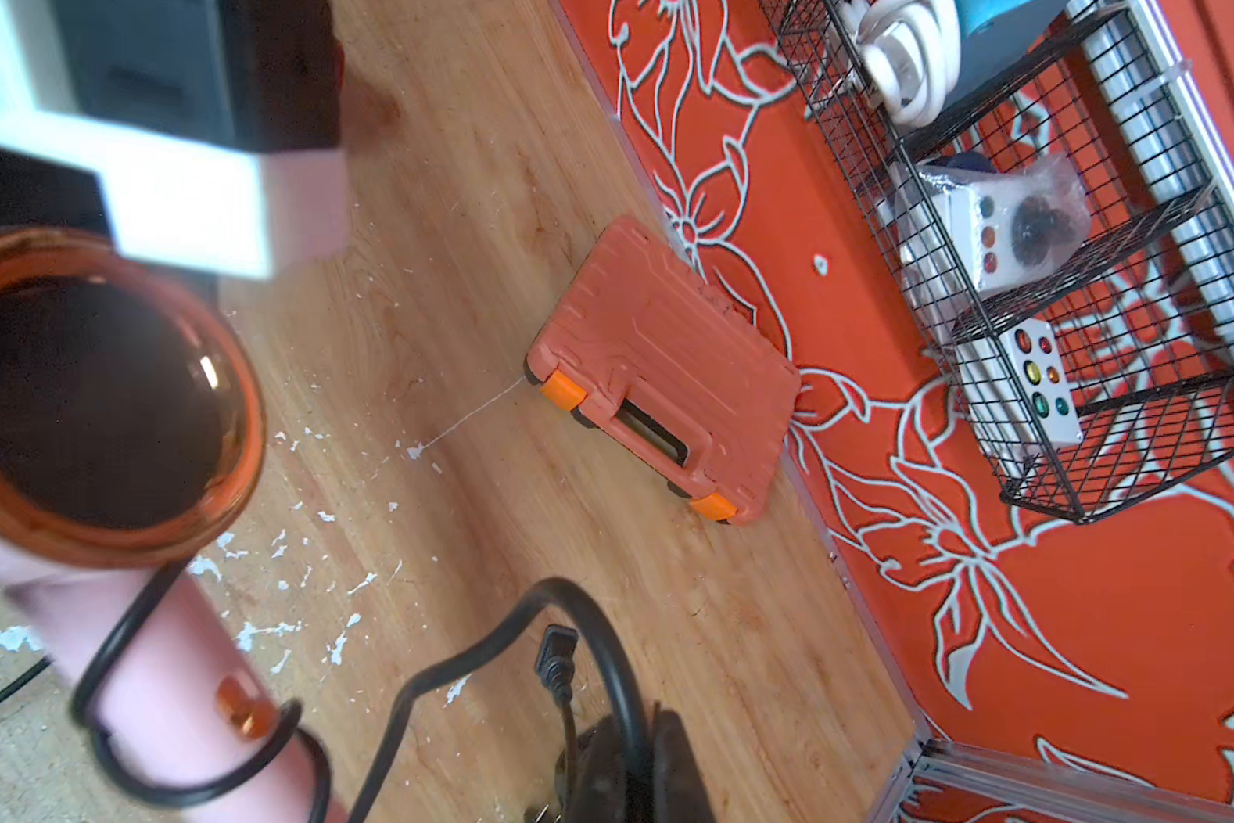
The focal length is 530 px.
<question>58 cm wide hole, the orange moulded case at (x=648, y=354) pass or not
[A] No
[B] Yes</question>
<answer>B</answer>
